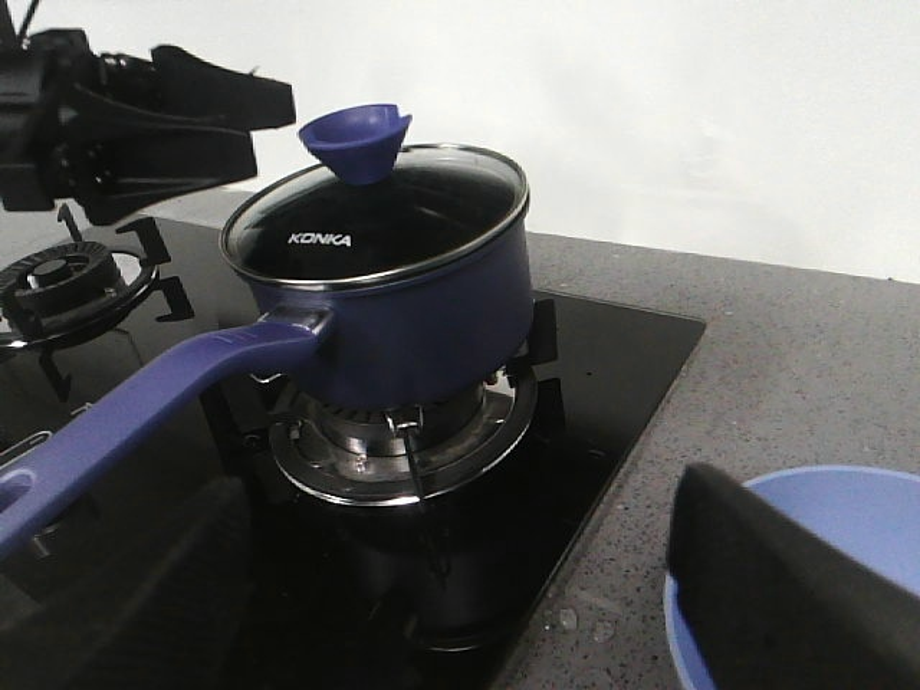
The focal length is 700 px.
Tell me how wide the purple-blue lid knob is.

0.048m

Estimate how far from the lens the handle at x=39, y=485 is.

0.233m

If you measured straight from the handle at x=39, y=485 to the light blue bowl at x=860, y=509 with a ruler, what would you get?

0.314m

